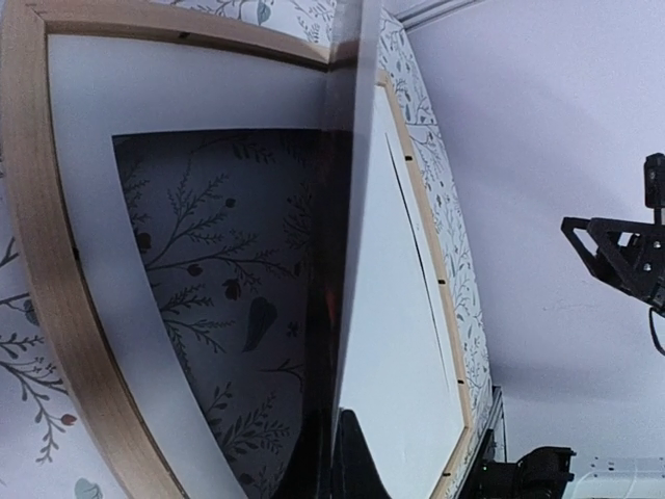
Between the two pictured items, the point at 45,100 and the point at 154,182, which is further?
the point at 154,182

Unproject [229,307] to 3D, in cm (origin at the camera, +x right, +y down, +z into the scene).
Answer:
(-5.2, 3.2, 17.6)

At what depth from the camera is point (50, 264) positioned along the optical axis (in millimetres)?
91

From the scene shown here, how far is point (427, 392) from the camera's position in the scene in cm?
31.0

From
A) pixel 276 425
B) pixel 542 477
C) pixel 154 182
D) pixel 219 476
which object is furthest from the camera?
pixel 542 477

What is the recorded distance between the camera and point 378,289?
0.27 m

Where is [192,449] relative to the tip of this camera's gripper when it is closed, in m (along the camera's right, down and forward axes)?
(-0.057, 0.034, 0.030)

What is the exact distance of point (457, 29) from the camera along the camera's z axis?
0.53 m

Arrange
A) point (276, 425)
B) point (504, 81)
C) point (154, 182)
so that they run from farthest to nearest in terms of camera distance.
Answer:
1. point (504, 81)
2. point (276, 425)
3. point (154, 182)

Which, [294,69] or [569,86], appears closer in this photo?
[294,69]

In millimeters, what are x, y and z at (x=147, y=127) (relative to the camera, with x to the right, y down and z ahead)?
(-79, -51, 134)

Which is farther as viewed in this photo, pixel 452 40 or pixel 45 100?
pixel 452 40

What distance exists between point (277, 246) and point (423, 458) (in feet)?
0.81

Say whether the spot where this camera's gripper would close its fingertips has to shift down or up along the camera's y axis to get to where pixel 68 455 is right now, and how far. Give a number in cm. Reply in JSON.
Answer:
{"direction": "down", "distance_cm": 3.1}

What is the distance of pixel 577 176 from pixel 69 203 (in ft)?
2.06

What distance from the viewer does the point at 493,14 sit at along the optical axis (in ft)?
1.59

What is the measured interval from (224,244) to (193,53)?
0.10 meters

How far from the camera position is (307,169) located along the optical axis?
24.6 centimetres

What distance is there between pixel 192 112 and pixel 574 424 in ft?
2.61

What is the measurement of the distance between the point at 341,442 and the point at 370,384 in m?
0.18

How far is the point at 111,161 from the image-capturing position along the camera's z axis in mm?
119

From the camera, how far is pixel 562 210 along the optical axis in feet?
1.63

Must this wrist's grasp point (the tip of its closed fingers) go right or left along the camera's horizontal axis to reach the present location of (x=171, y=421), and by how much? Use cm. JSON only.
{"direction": "left", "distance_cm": 6.3}

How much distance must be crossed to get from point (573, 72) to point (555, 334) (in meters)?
0.46

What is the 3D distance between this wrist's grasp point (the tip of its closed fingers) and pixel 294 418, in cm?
11.6

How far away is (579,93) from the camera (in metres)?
0.44

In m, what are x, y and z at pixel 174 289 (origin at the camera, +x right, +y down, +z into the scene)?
(-0.072, 0.021, 0.153)
